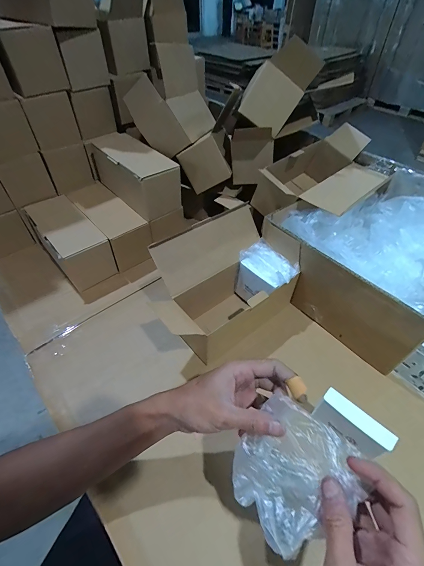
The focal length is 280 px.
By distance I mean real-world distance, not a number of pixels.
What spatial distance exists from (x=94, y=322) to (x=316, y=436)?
16.82 inches

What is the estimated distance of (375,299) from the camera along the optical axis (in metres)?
0.404

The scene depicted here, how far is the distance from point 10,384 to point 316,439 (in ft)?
4.507

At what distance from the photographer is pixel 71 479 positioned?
0.982 feet

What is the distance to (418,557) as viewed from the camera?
19.3 centimetres

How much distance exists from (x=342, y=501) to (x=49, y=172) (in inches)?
31.25

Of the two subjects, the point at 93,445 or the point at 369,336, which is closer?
the point at 93,445

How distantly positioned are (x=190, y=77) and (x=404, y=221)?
576 millimetres

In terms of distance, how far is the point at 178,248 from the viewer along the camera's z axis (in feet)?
1.491

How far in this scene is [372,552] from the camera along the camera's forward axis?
0.225m

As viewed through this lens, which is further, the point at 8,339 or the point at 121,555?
the point at 8,339

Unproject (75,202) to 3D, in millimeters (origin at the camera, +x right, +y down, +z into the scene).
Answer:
(-312, -182, 640)

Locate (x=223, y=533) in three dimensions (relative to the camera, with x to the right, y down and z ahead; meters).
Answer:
(0.014, 0.297, 0.333)

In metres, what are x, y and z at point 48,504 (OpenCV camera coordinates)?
(-0.174, 0.236, 0.298)

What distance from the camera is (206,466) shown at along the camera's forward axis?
1.241ft

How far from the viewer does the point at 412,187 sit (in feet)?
1.867

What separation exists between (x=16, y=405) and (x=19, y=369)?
0.503 feet

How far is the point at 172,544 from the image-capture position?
0.330 meters

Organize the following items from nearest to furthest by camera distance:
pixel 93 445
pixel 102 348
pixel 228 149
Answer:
pixel 93 445 < pixel 102 348 < pixel 228 149

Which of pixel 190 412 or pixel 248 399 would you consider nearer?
pixel 190 412

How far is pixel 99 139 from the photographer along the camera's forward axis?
2.117 feet

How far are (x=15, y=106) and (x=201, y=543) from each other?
2.493ft

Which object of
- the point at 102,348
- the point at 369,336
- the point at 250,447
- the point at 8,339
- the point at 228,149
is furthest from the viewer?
the point at 8,339
